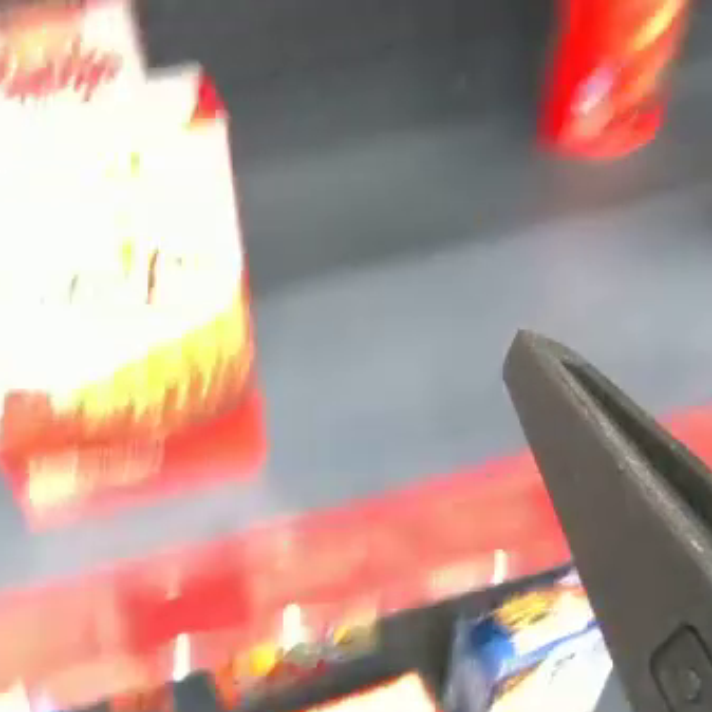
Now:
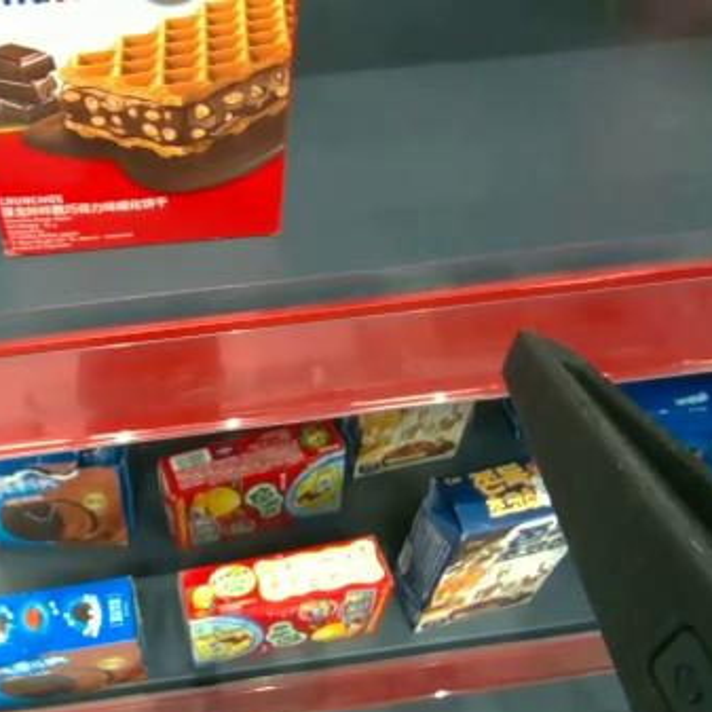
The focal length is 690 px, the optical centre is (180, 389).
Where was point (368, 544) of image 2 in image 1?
[412, 679]
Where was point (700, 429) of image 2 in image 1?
hidden
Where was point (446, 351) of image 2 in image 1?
[431, 556]
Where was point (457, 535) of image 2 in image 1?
[492, 675]
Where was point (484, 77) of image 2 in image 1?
[429, 275]
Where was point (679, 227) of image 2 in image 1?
hidden
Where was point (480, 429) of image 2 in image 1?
hidden
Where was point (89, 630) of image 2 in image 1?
out of view
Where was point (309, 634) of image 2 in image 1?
out of view
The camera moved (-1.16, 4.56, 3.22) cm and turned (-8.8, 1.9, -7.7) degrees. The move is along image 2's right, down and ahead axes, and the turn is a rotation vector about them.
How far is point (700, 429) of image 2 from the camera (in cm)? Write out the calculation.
Same point in image 1: hidden, so can't triangulate
Depth: about 52.3 cm
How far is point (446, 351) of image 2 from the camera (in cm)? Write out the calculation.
Same point in image 1: (431, 556)
Lens distortion: small
With the camera's turn undone = (431, 556) rotated by (8.8, -1.9, 7.7) degrees = (382, 475)
Disparity in y = 475 - 351 = 124 px
Pixels from centre = 475 - 389 = 86 px
Depth = (focal length * move down - pixels from centre * move ahead) / disparity = (690 * 4.56 - 86 * 3.22) / 124 = (3146.4 - 276.92) / 124 = 2869.48 / 124 = 23.1 cm
